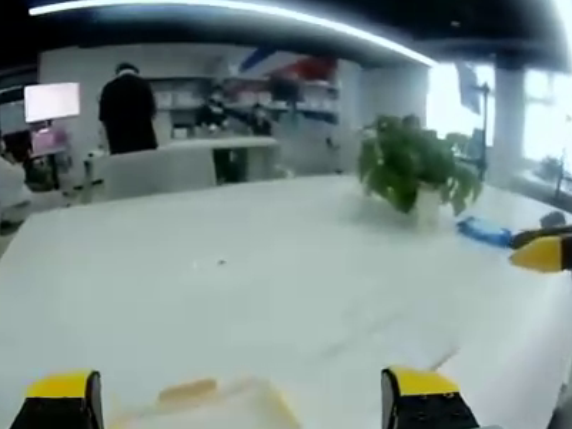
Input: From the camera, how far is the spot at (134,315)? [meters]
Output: 0.383 meters
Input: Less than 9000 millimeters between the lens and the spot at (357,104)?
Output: Yes
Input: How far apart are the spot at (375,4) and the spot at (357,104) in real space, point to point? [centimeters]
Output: 235.1 centimeters
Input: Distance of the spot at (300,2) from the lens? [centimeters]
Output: 320.5 centimeters
